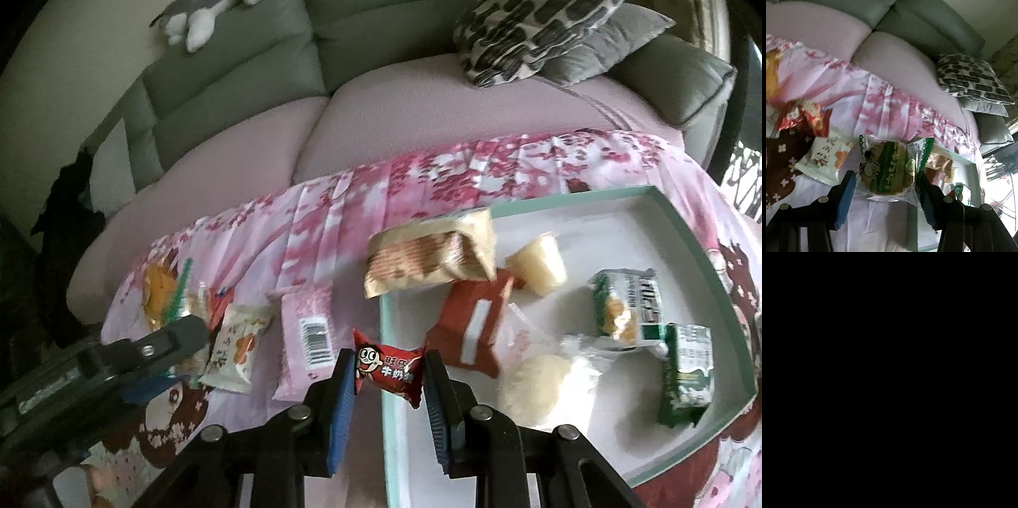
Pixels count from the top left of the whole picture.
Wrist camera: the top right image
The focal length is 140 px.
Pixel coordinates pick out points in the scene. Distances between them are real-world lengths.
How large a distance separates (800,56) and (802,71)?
2.46 inches

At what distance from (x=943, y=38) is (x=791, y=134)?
1.018m

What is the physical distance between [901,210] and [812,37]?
0.523 meters

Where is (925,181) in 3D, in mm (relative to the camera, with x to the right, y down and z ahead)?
(25, 41, 95)

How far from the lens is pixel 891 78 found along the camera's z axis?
16.26 inches

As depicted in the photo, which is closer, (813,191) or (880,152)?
(880,152)

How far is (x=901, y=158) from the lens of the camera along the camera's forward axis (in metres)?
0.112

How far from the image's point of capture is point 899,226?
18.8 centimetres

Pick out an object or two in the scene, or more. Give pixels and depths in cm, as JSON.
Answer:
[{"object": "red packet", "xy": [804, 119], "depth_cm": 15.1}, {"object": "white packet", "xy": [829, 157], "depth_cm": 17.0}, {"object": "teal-rimmed tray", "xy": [973, 175], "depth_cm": 39.3}]

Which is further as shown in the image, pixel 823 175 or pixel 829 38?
pixel 829 38

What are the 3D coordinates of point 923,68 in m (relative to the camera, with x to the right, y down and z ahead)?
(0.149, -0.267, 0.586)

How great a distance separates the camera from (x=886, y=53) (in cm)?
49.0

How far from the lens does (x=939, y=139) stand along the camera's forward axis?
0.377m

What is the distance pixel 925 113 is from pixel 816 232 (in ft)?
1.300

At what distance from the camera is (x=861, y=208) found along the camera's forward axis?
0.566 feet

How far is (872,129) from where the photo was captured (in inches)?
10.16

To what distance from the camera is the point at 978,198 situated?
0.336 metres

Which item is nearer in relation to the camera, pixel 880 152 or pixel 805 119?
pixel 880 152
